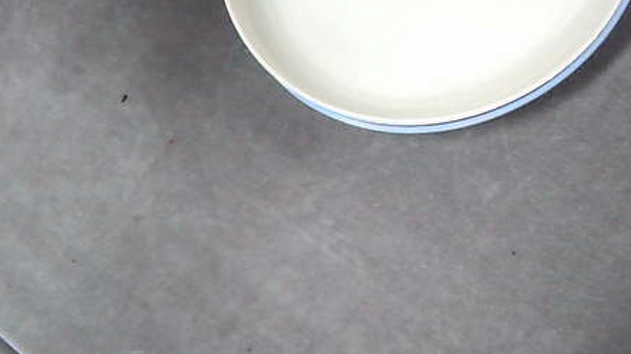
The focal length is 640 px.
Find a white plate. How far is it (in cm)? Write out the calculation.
Location: (433, 5)
Edge pixels: (231, 19), (620, 19)
Apparent span = 620 - 231 = 389 px
Real span ≈ 18.3 cm
Depth = focal length * real span / apparent span = 640 * 18.3 / 389 = 30.1 cm
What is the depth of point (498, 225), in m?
0.307
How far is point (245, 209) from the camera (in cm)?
34.6
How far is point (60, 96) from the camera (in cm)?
39.2
